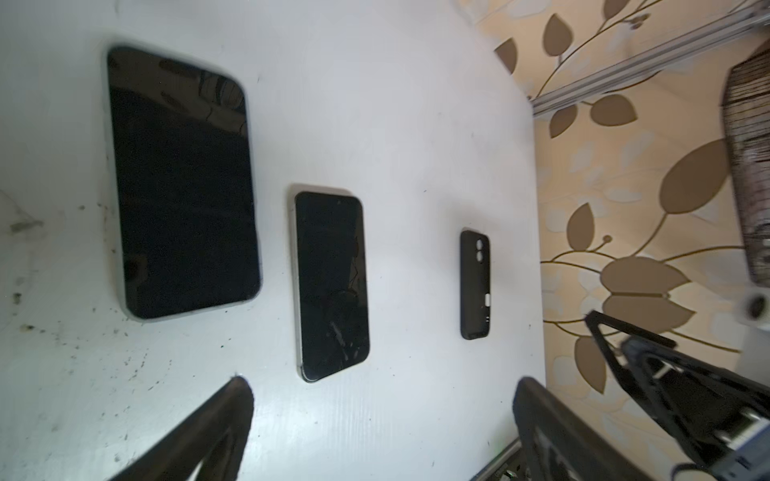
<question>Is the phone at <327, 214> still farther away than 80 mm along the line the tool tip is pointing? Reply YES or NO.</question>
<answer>YES.</answer>
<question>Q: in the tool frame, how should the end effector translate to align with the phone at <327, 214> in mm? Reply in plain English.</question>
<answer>Move the gripper 48 mm to the left and 1 mm up.</answer>
